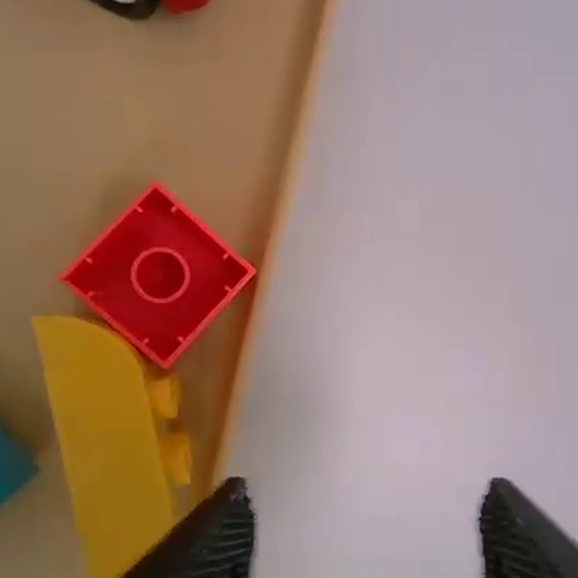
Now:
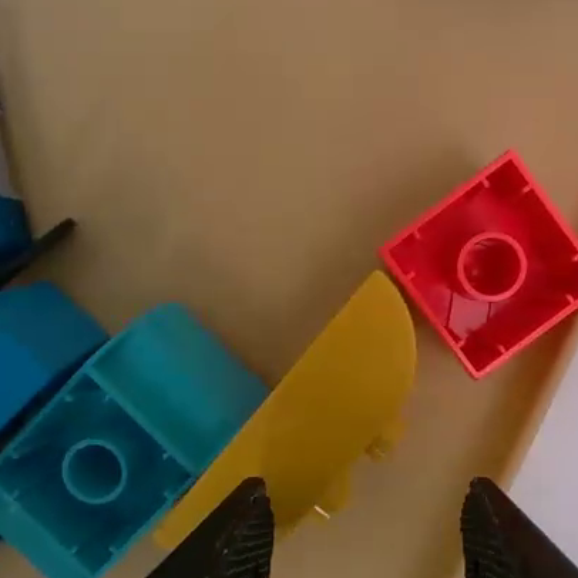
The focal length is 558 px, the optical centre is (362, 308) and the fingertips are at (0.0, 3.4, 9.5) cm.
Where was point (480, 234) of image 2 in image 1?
[145, 250]
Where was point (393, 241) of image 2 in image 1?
[67, 270]
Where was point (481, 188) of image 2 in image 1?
[138, 214]
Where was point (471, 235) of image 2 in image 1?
[138, 253]
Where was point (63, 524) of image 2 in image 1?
out of view
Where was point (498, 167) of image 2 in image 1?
[146, 195]
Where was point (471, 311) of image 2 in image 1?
[150, 313]
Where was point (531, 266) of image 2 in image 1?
[194, 268]
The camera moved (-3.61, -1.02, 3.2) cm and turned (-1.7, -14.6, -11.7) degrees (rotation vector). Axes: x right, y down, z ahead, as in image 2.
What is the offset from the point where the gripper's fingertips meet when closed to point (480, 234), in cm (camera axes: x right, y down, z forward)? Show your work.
In image 1: (145, 250)
Lens distortion: small
Without the rotation = (145, 250) rotated by (1.7, 14.6, 11.7) degrees = (312, 211)
Shift in x = 312 - 480 = -168 px
Pixels from centre = 312 - 362 = -50 px
Depth = (focal length * move right - pixels from centre * move ahead) / shift = (558 * (-3.61) - (-50) * 3.2) / (-168) = (-2014.38 - (-160)) / (-168) = -1854.38 / (-168) = 11.0 cm
Right of the camera = (x - centre x) * depth / focal length = (480 - 362) * 11.0 / 558 = 2.3 cm
Down from the camera = (y - centre y) * depth / focal length = (234 - 308) * 11.0 / 558 = -1.5 cm
From the fingertips = (right, down, depth) - fingertips = (2.3, -1.5, 11.0) - (0.0, 3.4, 9.5) = (2.3, -4.9, 1.5) cm
If I closed now, would that point be between the fingertips? no
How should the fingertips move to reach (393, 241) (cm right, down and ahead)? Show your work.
In image 1: (67, 270)
Lens distortion: small
Without the rotation = (67, 270) rotated by (1.7, 14.6, 11.7) degrees = (243, 217)
Shift in x = 243 - 393 = -150 px
Pixels from centre = 243 - 362 = -119 px
Depth = (focal length * move right - pixels from centre * move ahead) / shift = (558 * (-3.61) - (-119) * 3.2) / (-150) = (-2014.38 - (-380.8)) / (-150) = -1633.58 / (-150) = 10.9 cm
Right of the camera = (x - centre x) * depth / focal length = (393 - 362) * 10.9 / 558 = 0.6 cm
Down from the camera = (y - centre y) * depth / focal length = (241 - 308) * 10.9 / 558 = -1.3 cm
From the fingertips = (right, down, depth) - fingertips = (0.6, -1.3, 10.9) - (0.0, 3.4, 9.5) = (0.6, -4.7, 1.4) cm
If I closed now, would that point be between the fingertips? no
